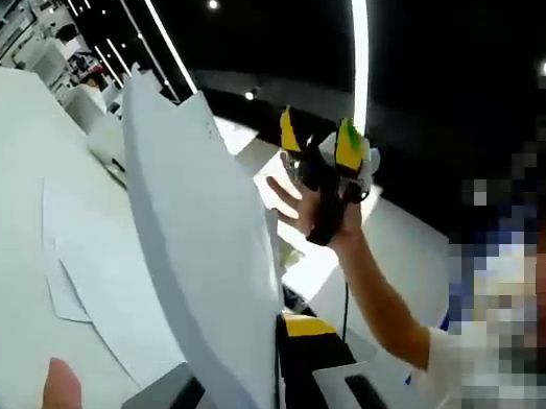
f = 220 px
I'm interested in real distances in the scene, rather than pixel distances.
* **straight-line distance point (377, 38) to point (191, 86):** 3.48 m.
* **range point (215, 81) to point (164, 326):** 4.20 m.
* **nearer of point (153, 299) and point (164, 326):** Point (164, 326).
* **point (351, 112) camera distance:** 2.40 m.
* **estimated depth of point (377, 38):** 1.40 m.
